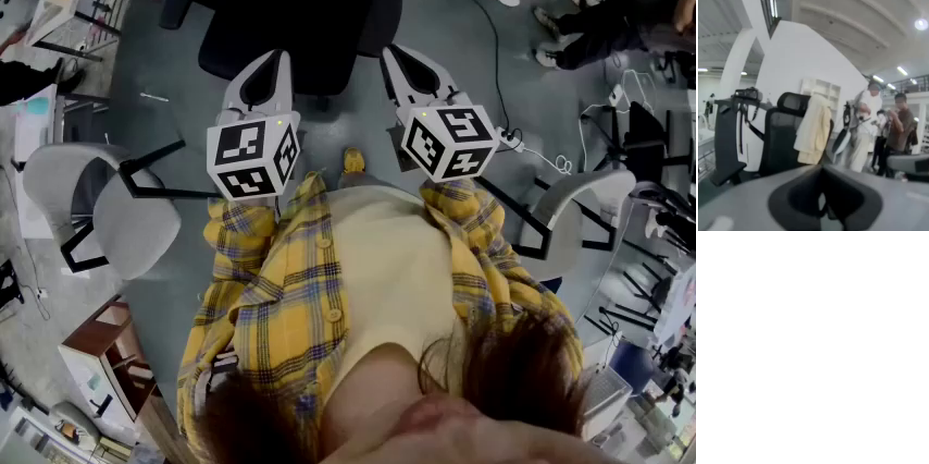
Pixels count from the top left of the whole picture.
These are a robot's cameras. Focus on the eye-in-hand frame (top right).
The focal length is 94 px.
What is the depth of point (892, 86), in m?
4.226
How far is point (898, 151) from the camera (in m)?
1.016
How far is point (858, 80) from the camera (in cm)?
263.0
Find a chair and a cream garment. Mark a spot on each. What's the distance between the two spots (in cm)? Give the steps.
Chair: pixel (778, 136), depth ≈ 66.6 cm
Cream garment: pixel (815, 128), depth ≈ 60.5 cm
Offset across the image ≈ 28.4 cm
Depth offset = 66.6 − 60.5 = 6.1 cm
Distance = √(offset across the image² + depth offset²) = √(28.4² + 6.1²) = 29.0 cm
